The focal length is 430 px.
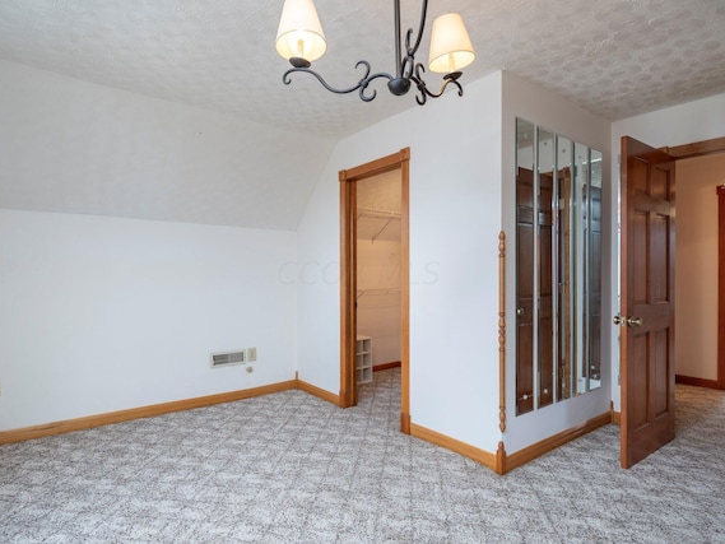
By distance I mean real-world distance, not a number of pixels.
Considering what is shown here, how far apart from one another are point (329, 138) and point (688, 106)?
2.67 m

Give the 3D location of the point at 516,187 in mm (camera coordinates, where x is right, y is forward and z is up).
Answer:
(937, 2598, 511)

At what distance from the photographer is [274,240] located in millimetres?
4233

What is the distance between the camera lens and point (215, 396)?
12.6 feet

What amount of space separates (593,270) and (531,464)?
146cm

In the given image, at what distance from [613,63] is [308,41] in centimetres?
199

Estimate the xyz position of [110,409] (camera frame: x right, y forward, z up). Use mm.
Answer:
(-1980, 3319, -1080)

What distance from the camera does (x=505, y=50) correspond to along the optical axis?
2274 millimetres

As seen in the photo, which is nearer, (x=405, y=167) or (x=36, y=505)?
(x=36, y=505)

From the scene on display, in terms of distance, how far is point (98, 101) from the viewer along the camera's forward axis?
2718 mm

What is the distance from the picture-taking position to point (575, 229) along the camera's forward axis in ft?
9.83

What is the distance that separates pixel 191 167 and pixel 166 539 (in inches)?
100

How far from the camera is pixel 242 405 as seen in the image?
3.75 metres

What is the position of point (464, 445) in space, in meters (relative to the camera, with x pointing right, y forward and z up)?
(0.64, 2.69, -1.09)

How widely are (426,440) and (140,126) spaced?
2.94m

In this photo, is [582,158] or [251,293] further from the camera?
[251,293]

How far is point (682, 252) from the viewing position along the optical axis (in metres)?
4.65

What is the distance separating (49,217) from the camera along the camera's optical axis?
10.2 feet

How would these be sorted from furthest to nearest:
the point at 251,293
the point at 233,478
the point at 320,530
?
the point at 251,293
the point at 233,478
the point at 320,530

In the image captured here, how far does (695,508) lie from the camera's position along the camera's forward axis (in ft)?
7.00

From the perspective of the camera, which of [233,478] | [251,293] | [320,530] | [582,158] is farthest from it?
[251,293]

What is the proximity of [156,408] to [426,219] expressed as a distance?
8.78 feet
